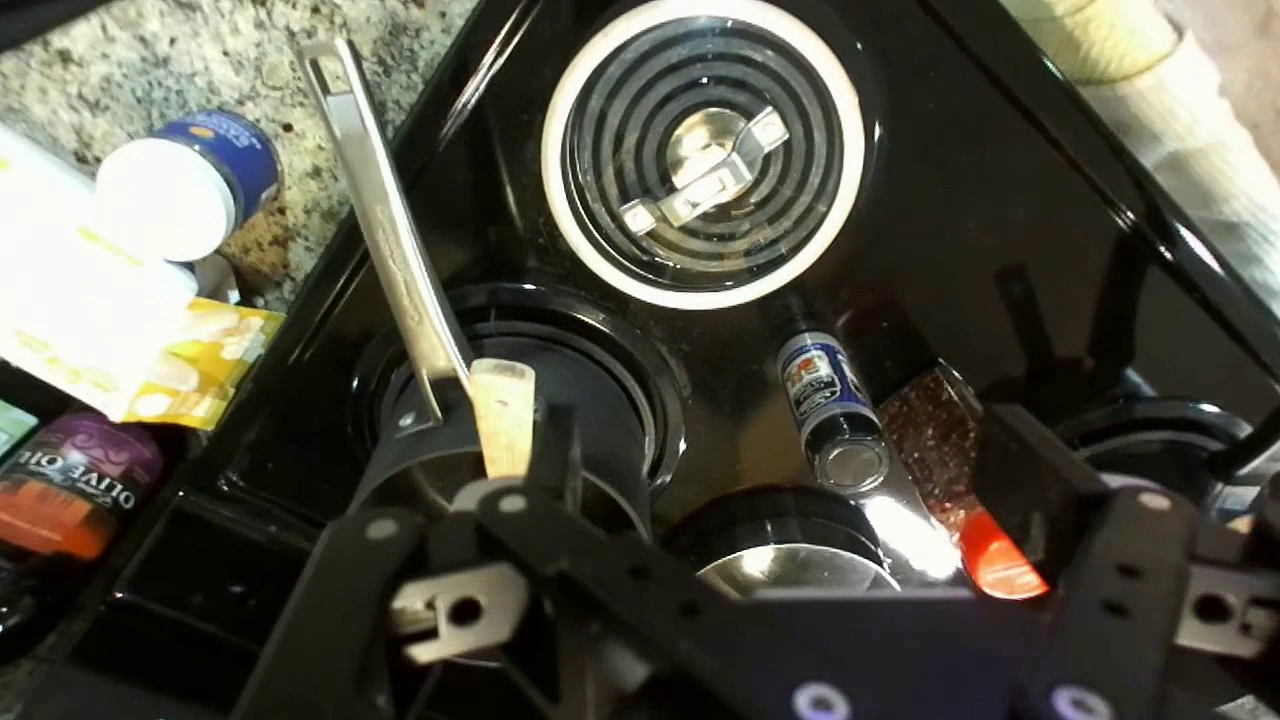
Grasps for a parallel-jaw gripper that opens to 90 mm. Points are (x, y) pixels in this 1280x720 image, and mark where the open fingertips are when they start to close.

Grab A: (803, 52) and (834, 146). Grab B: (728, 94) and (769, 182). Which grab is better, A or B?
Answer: B

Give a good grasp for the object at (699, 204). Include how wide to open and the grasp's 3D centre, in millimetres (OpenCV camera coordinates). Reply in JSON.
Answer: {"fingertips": [[689, 111], [738, 210]], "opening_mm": 62, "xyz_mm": [38, -107, 395]}

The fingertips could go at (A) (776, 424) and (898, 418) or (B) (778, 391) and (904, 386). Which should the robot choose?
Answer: A

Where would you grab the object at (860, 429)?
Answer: [[784, 451], [893, 411]]

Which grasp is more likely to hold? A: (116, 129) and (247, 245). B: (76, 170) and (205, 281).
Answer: A

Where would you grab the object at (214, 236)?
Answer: [[126, 119], [247, 246]]

